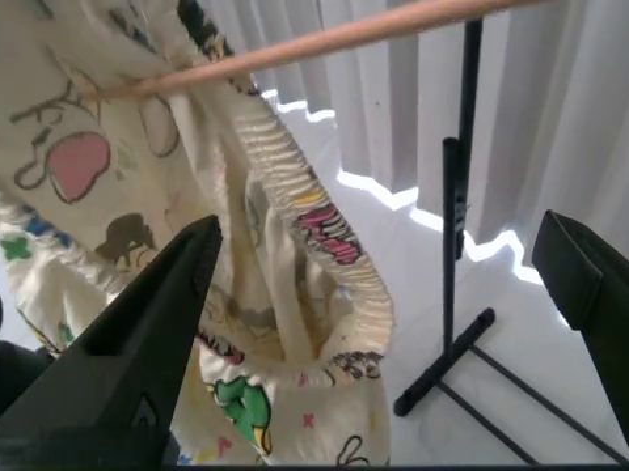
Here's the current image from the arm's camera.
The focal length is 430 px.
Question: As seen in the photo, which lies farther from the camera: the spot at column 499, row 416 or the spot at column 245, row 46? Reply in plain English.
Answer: The spot at column 245, row 46 is further.

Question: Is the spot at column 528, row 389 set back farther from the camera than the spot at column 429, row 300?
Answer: no

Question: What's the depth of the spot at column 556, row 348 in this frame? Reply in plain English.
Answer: It's 41.7 inches away.

